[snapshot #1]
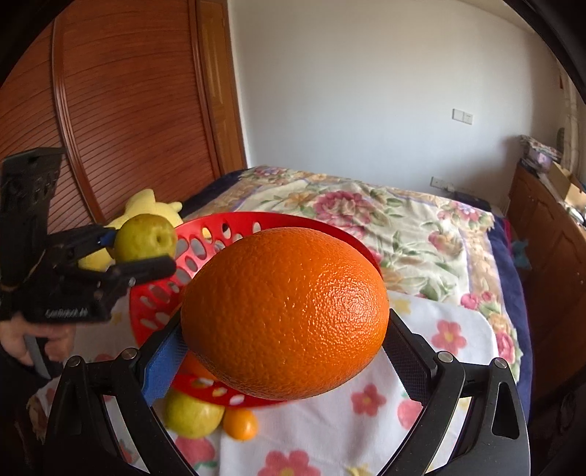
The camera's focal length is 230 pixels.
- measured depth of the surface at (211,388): 0.14 meters
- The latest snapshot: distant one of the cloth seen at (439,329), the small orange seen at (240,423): the cloth
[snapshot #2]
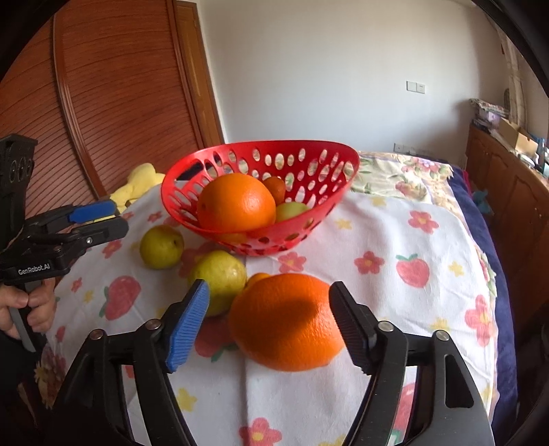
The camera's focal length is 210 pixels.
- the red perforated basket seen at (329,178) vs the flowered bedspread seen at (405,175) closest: the red perforated basket
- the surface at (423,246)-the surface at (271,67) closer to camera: the surface at (423,246)
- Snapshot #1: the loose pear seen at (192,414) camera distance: 0.14 meters
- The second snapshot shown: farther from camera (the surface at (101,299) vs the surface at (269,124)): the surface at (269,124)
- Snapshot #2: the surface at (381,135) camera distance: 1.57 meters
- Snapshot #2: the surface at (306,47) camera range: 1.29 meters
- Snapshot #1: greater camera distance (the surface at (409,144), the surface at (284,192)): the surface at (409,144)
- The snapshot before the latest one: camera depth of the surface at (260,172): 1.23 meters
